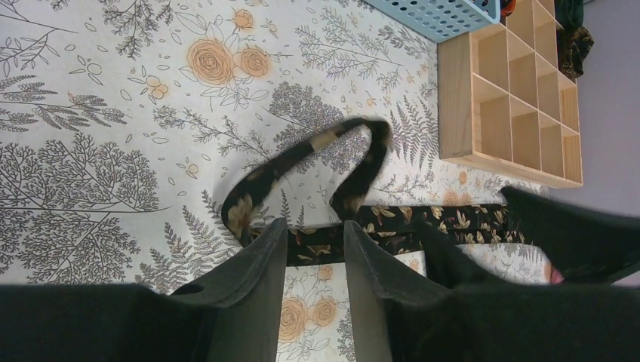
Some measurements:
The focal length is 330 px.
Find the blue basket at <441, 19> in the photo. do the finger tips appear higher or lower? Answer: lower
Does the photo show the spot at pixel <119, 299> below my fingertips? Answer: yes
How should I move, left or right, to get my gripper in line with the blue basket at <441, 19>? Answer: right
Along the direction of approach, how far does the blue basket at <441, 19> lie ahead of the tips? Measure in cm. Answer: 34.5
